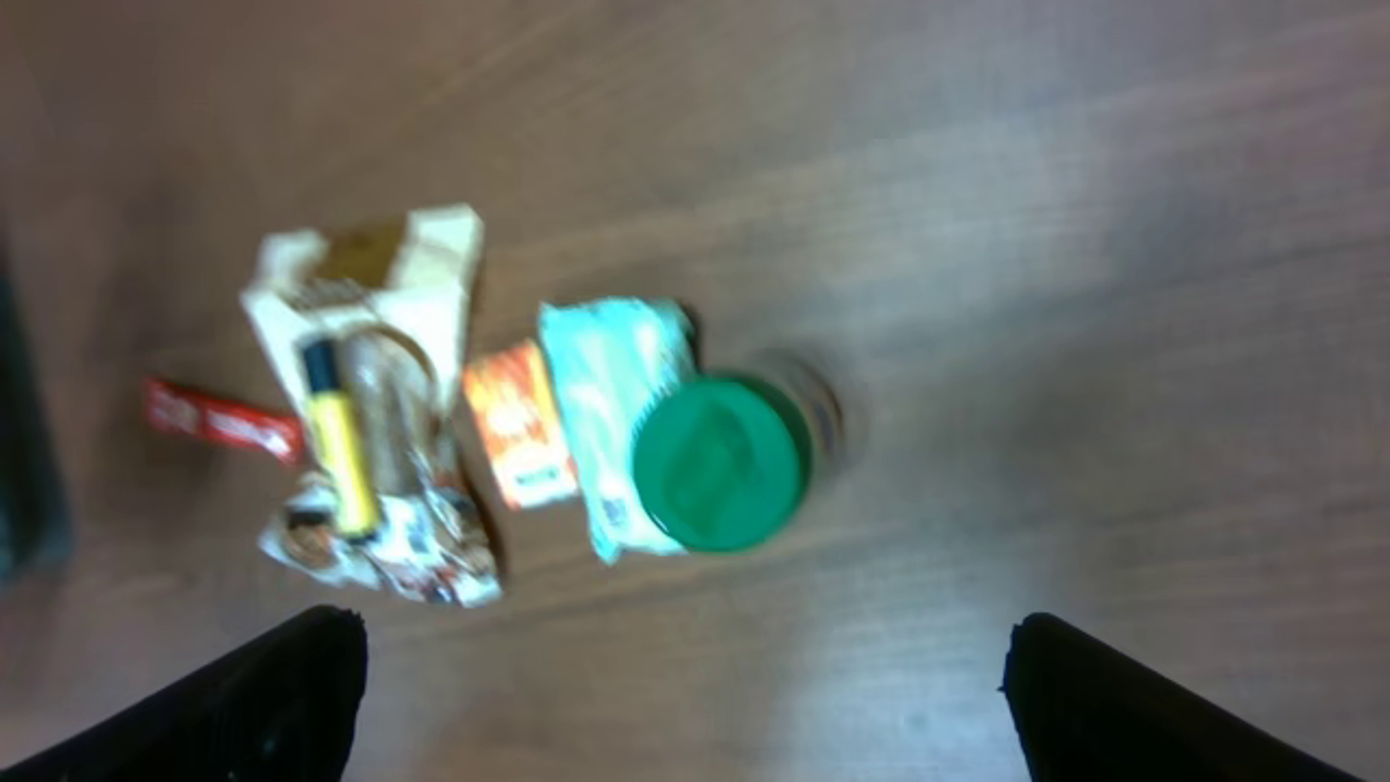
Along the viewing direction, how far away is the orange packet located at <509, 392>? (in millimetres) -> 353 millimetres
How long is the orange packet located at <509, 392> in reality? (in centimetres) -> 7.9 centimetres
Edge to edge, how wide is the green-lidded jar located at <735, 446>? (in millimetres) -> 59 millimetres
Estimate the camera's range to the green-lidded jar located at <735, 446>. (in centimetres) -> 25.0 centimetres
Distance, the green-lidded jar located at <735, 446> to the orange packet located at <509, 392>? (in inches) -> 5.9 inches
